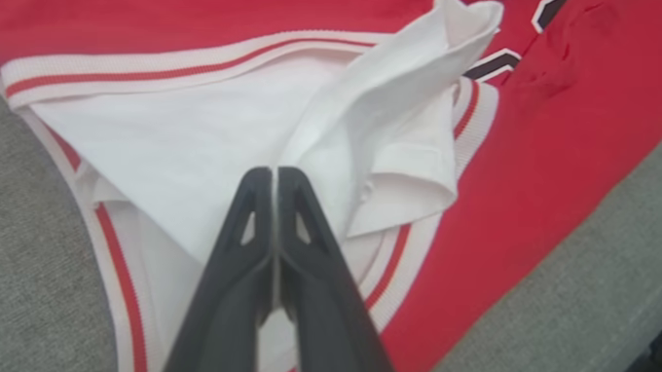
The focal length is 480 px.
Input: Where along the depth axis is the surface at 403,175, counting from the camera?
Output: Looks like 15.0 cm.
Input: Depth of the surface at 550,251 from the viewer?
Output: The surface at 550,251 sits about 19.4 cm away.
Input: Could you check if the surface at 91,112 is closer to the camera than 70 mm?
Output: nope
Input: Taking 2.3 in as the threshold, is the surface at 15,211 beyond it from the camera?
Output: yep
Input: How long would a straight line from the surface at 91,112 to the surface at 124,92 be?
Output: Close to 1.2 cm.
